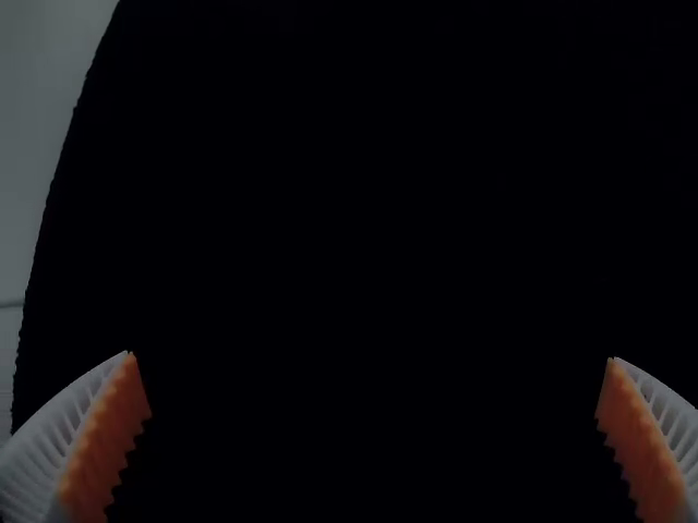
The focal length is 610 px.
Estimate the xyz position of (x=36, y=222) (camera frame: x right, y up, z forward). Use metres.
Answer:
(-0.192, 0.028, 0.288)

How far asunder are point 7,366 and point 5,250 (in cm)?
7.3

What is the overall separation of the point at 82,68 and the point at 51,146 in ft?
0.257

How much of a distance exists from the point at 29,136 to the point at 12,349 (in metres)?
0.155

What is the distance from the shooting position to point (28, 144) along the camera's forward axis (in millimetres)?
321

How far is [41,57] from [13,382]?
0.915ft

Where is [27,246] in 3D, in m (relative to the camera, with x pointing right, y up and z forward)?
(-0.193, 0.014, 0.280)

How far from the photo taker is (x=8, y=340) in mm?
253

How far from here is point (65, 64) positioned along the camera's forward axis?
0.363m

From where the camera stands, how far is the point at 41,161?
0.312 meters

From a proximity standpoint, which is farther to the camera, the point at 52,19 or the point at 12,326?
the point at 52,19

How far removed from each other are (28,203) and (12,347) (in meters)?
0.092

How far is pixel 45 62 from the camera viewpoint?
0.370 metres

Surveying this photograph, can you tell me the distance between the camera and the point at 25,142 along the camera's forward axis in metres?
0.323

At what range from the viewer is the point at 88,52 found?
0.367 m

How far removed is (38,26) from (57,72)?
103 mm

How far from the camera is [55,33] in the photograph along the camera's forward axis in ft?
1.286

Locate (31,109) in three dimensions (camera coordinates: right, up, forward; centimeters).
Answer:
(-24.2, 11.4, 34.0)

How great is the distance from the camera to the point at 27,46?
0.388 metres

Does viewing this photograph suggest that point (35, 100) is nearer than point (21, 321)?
No
